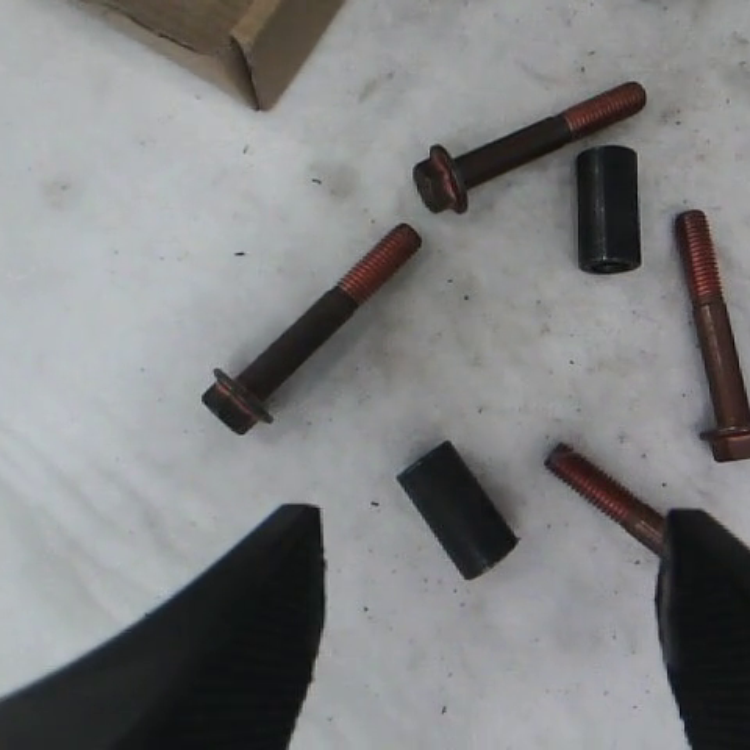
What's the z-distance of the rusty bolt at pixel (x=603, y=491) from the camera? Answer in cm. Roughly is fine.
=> Roughly 21 cm.
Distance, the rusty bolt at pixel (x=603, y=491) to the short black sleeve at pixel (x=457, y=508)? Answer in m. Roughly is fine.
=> That's roughly 0.04 m.
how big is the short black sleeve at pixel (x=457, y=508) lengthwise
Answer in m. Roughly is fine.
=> That's around 0.03 m.
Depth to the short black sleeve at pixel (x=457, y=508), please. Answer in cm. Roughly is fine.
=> It's about 20 cm away.
